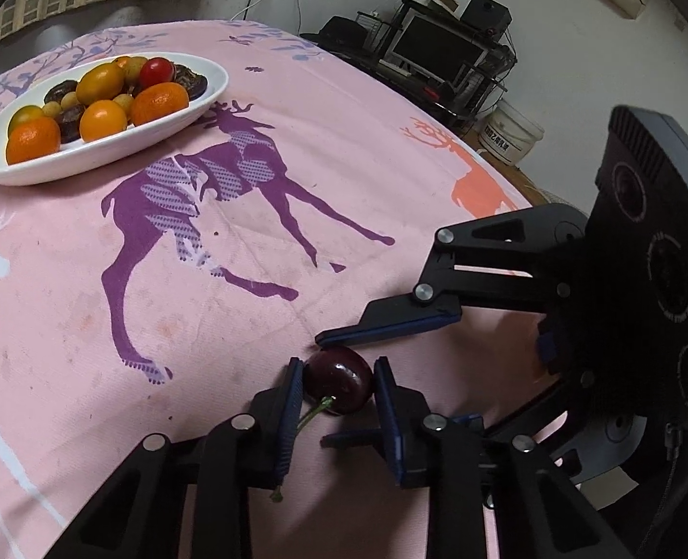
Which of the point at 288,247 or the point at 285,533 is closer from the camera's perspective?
the point at 285,533

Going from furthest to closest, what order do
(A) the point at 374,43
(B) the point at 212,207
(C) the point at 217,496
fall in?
(A) the point at 374,43, (B) the point at 212,207, (C) the point at 217,496

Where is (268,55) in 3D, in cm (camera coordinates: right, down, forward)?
(-11.7, -35.9, 36.2)

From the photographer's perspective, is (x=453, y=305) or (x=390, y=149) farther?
(x=390, y=149)

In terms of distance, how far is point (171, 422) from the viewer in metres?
0.090

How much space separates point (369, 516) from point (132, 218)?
19.1 cm

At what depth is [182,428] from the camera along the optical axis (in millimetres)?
91

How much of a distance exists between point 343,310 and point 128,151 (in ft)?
0.539

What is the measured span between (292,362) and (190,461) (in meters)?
0.058

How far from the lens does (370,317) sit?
118 millimetres

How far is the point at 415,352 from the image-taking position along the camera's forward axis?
0.153 metres

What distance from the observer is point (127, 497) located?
41 millimetres

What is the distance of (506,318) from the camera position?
198 millimetres

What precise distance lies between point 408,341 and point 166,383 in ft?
0.398

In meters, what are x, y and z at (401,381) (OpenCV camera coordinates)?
(0.029, 0.051, 0.140)

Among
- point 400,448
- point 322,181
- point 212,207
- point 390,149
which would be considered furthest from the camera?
point 390,149

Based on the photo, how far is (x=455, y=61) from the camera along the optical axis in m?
1.035

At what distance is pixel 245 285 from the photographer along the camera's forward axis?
0.141m

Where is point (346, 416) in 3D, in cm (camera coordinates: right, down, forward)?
(0.1, 5.9, 11.9)

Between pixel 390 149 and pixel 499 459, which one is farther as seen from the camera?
pixel 390 149

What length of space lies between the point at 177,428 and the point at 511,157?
1.447 m

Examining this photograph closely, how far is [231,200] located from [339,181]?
86mm

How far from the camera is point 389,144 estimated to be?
28.9cm
